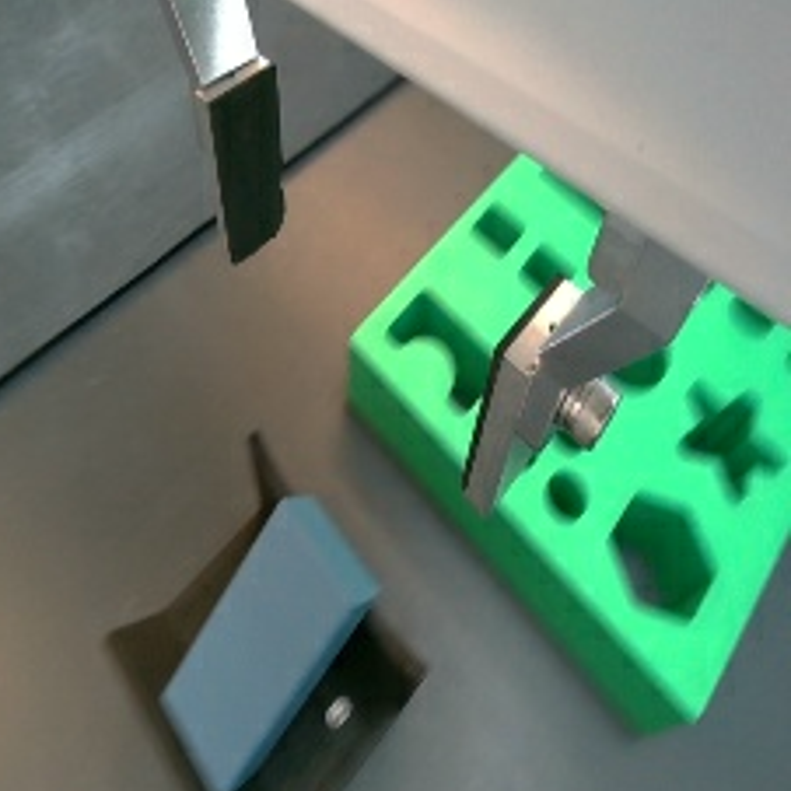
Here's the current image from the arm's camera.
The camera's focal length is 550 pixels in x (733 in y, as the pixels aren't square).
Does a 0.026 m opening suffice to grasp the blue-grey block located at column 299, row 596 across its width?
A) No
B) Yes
A) No
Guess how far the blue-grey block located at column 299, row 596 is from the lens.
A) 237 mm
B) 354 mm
A) 237 mm
